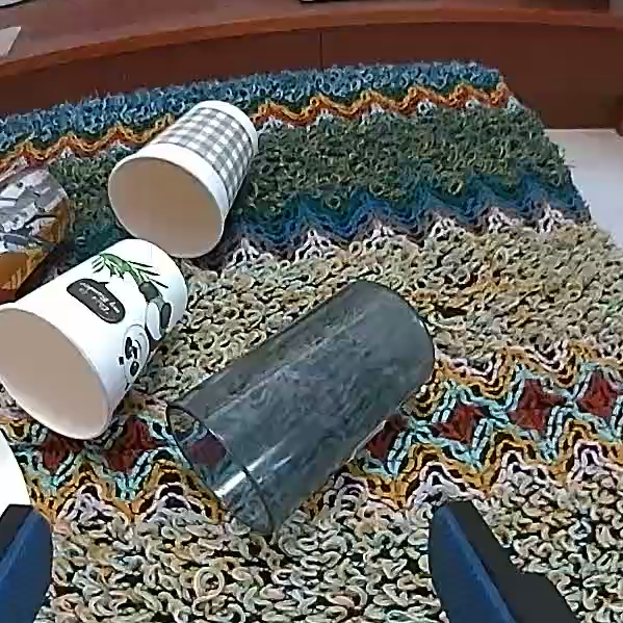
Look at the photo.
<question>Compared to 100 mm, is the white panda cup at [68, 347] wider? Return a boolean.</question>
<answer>false</answer>
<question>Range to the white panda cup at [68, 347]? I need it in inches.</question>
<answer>10.1 in</answer>
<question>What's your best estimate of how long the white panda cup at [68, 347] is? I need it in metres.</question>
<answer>0.099 m</answer>
